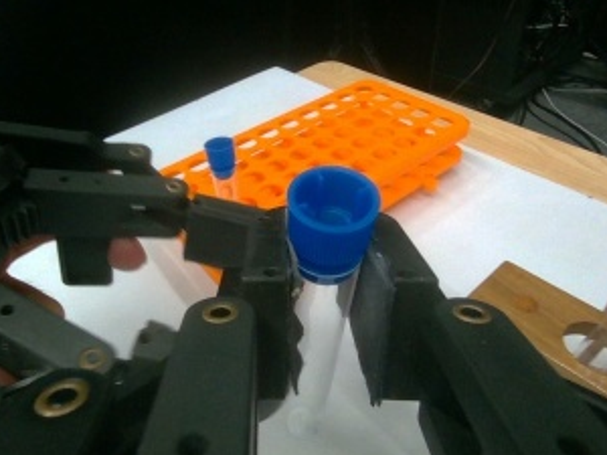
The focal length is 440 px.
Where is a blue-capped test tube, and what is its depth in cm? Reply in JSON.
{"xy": [219, 146], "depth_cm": 23.5}
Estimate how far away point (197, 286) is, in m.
0.316
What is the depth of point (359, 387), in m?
0.247
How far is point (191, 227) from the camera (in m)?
0.148
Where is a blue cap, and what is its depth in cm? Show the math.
Position in the image: (334, 201)
Edges: (333, 166), (333, 282)
Apparent size = 282 - 166 = 116 px
Physical size: about 2.0 cm
Distance from the camera = focal length * physical size / apparent size = 440 * 2.0 / 116 = 7.6 cm
